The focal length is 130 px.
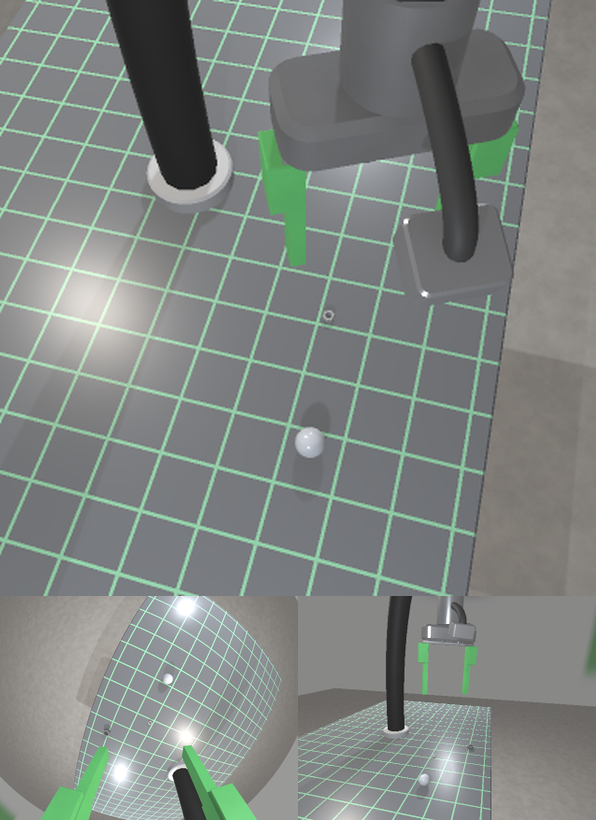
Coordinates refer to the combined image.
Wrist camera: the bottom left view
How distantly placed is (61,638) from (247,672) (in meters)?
1.457

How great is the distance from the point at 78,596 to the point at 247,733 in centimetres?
173.0

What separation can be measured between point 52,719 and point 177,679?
144.9 centimetres

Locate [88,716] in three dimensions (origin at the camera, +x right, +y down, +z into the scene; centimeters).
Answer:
(-60.7, 8.6, 114.8)

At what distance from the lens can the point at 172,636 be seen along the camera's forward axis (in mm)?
279

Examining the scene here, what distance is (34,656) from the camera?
35.73 inches

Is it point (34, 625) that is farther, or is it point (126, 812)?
point (34, 625)

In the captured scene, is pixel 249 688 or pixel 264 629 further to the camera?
pixel 264 629

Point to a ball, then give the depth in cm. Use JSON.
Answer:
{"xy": [167, 678], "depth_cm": 28.5}

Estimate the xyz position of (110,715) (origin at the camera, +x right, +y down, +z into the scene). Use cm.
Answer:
(-10.4, 2.0, 32.7)

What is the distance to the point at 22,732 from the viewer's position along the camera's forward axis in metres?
1.142

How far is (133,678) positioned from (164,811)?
64.4cm

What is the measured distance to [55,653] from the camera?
0.938 metres

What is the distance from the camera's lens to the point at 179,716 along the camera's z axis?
34.1 cm

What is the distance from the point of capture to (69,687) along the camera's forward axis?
1.052 metres

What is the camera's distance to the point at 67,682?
1037 mm

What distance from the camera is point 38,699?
3.439ft

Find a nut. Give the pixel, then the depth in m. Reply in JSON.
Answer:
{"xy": [107, 731], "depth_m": 0.328}

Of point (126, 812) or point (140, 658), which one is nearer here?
point (140, 658)
